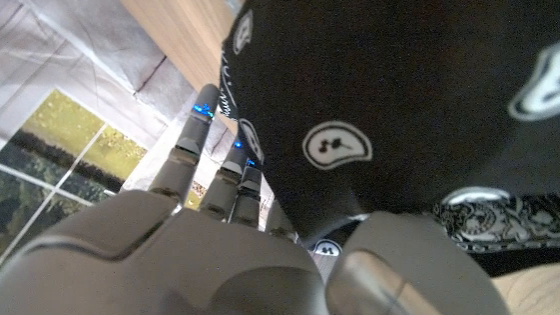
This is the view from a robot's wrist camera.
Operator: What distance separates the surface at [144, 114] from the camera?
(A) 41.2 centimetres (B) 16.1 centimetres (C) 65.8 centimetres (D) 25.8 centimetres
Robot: (A) 41.2 centimetres
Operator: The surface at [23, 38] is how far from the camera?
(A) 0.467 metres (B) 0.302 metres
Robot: (B) 0.302 metres
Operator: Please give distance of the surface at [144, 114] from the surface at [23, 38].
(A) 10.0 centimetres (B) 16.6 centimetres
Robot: (B) 16.6 centimetres
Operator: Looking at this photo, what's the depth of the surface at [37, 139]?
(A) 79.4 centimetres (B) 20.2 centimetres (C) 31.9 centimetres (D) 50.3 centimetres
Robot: (C) 31.9 centimetres
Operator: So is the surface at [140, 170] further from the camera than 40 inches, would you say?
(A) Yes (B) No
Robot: (B) No
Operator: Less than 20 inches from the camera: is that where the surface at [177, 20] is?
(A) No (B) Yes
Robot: (B) Yes
